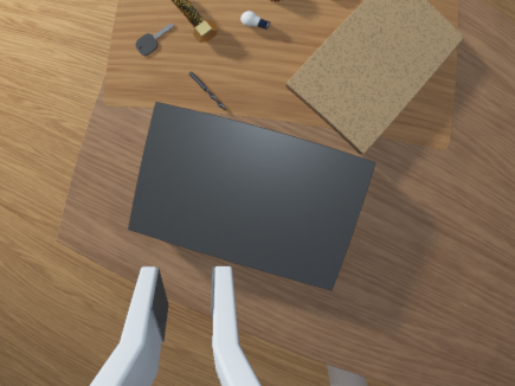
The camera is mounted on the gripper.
whats the distance gripper tips -> the bolt at (194, 18)
Tell me briefly.

Around 353 mm to the bolt at (194, 18).

how far forward along the approach axis is the spot at pixel (146, 110) relative to the finger tips
Tell me briefly.

323 mm from the fingertips.

How should I move, left or right, to get my gripper in line with the box at (375, 62)? Answer in a sentence.

It's right for the box at (375, 62).

How should I move, left or right, to get my gripper in line with the key at (150, 40)? Answer in a sentence.

I'm going with left.

Distance from the end of the fingers to the box at (249, 194), please. Tell me briefly.

Close to 245 mm.

What distance separates the key at (150, 40) from the camera? Tell me briefly.

386 mm or so.

State the distance between the gripper fingertips and the drill bit at (206, 89). Answer in a sentence.

The drill bit at (206, 89) is 322 mm away.

How far must I push the gripper forward so the fingertips line up with the box at (375, 62)? Tell me briefly.

290 mm or so.

